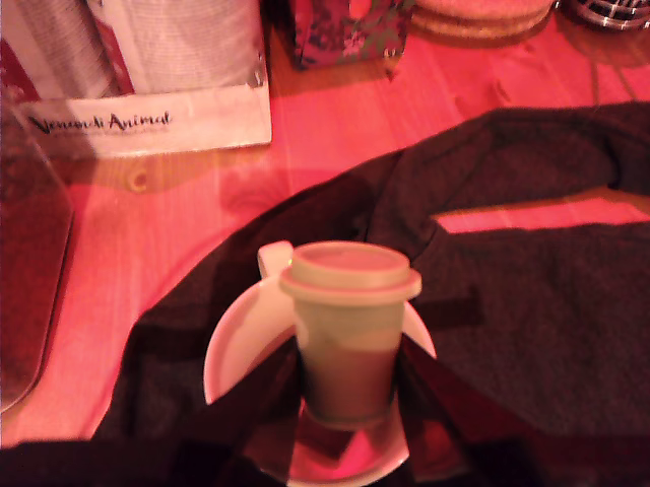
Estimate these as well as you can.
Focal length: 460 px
For the log: distance between the spot at x=538, y=197 and the table at x=335, y=113? Answer: 15.8 centimeters
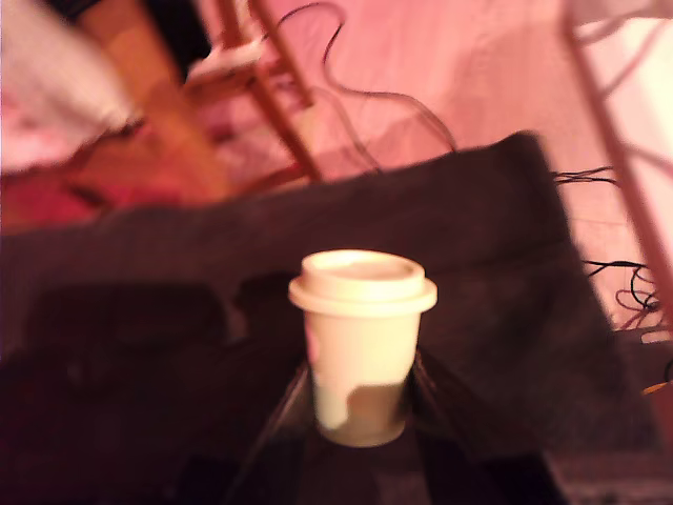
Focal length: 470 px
For the log: distance between the cream-white tapered capsule at x=361, y=342 and the bench at x=158, y=347? Answer: 14.7 centimeters
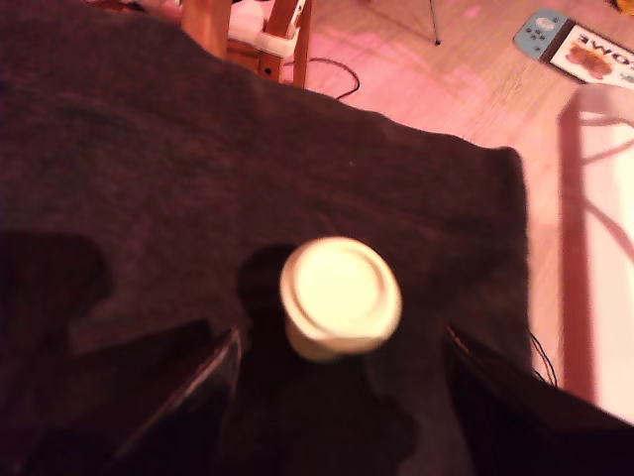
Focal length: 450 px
For the log: distance between the cream capsule at x=341, y=297 and the pale wooden floor at x=445, y=88? Answer: 147.9 centimeters
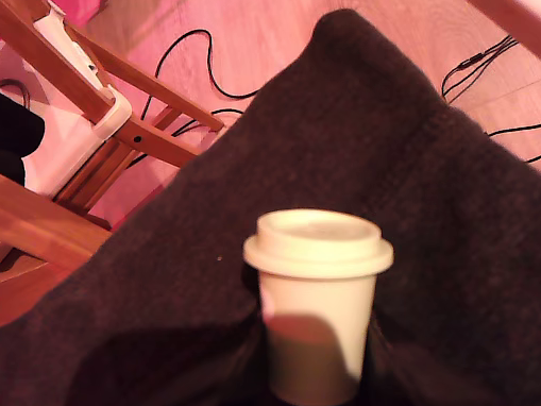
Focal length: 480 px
For the log: distance between the cream-white capsule at x=318, y=308 and the table at x=483, y=233? Answer: 4.4 centimeters
